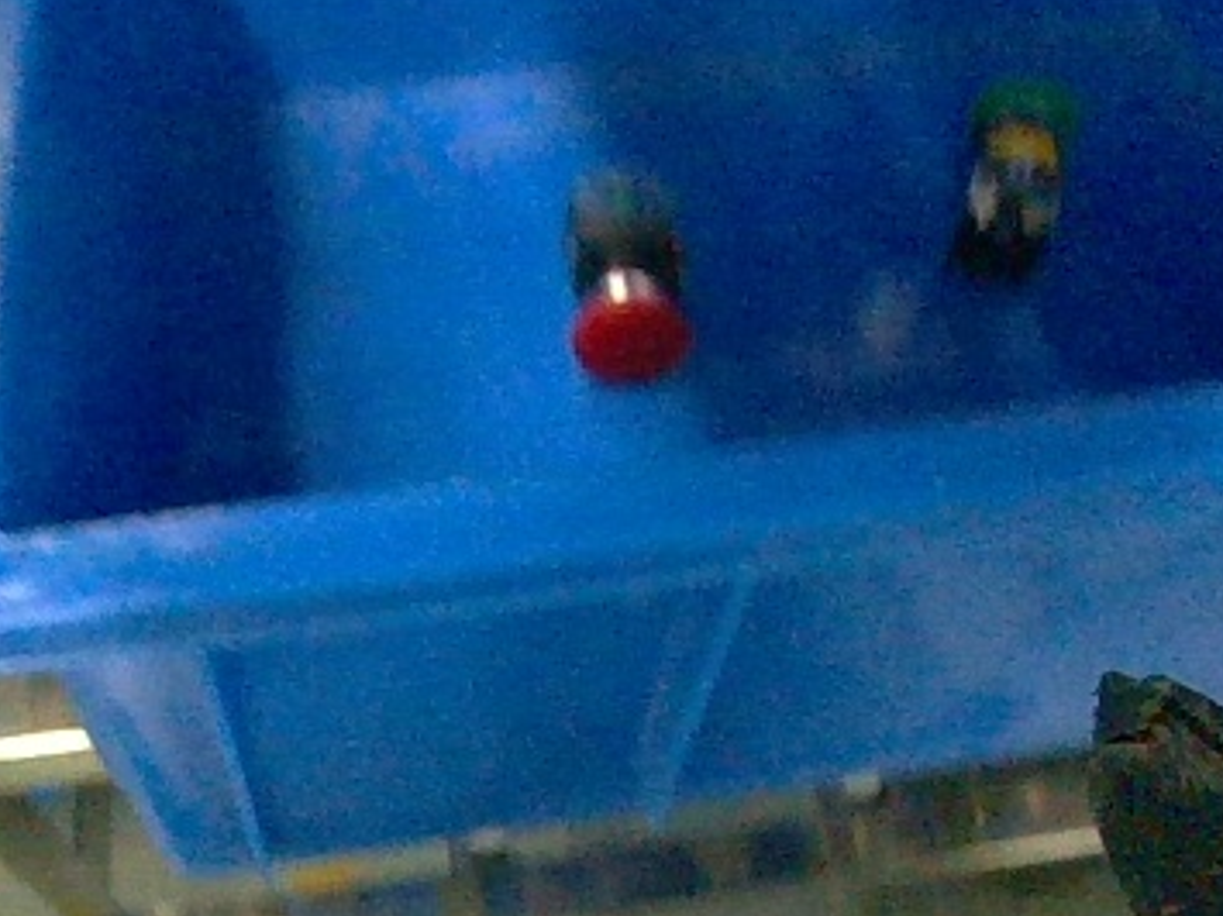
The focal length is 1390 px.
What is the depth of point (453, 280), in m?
0.506
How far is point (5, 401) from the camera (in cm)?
25.7
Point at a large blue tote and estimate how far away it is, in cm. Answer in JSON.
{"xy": [318, 607], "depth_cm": 22.8}
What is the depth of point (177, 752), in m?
0.290
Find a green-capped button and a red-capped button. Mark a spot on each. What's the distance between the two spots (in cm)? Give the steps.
Green-capped button: pixel (1011, 167), depth ≈ 48.4 cm
Red-capped button: pixel (625, 308), depth ≈ 45.4 cm
Offset across the image ≈ 14.9 cm
Depth offset = 48.4 - 45.4 = 3.0 cm
Straight-line distance = √(offset across the image² + depth offset²) = √(14.9² + 3.0²) = 15.2 cm
